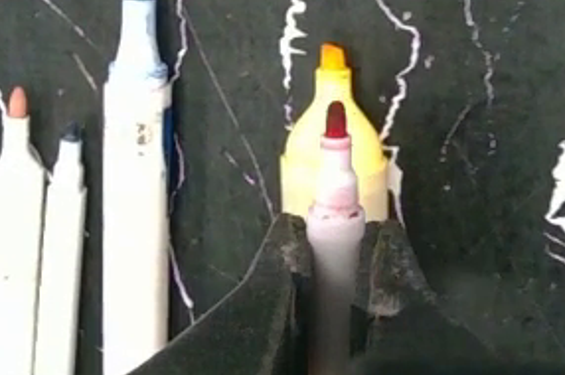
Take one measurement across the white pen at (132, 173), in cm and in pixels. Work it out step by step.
Real span ≈ 1.5 cm
Opposite edges: (103, 173), (166, 173)
Span in pixels = 166 - 103 = 63 px
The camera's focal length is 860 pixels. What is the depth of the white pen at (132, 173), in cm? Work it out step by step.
Distance = focal length × real span / span in pixels = 860 × 1.5 / 63 = 20.5 cm
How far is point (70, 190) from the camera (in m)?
0.206
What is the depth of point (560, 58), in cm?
18.1
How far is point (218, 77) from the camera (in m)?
0.197
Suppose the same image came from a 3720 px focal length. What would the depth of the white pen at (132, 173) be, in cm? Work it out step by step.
Distance = focal length × real span / span in pixels = 3720 × 1.5 / 63 = 88.6 cm
